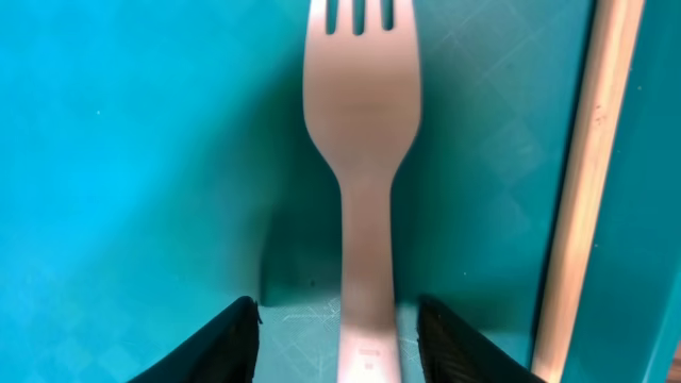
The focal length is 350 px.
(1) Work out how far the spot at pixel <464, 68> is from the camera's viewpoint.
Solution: Close to 8.0 centimeters.
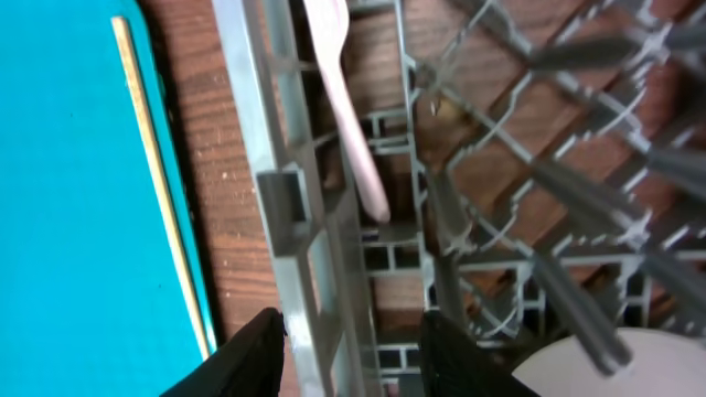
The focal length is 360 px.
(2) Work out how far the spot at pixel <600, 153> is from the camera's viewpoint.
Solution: Close to 18.4 centimeters.
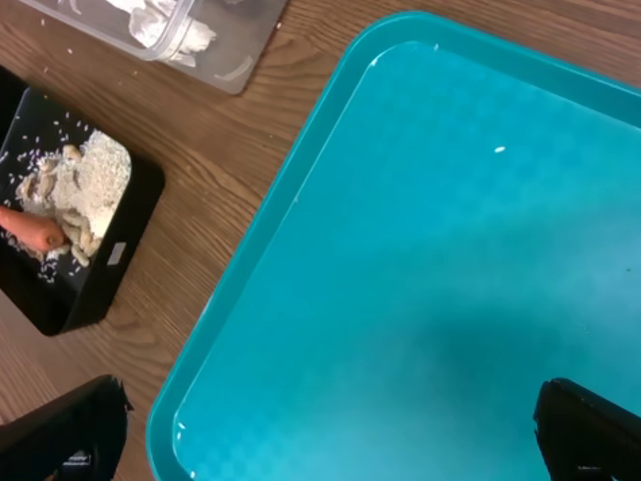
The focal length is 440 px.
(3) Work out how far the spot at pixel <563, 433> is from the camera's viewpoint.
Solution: Close to 8.4 centimeters.
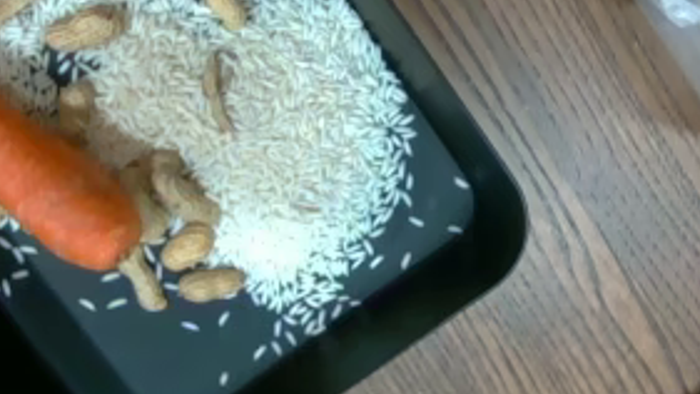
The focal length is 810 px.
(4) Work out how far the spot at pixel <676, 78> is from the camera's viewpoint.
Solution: Close to 29.9 centimeters.
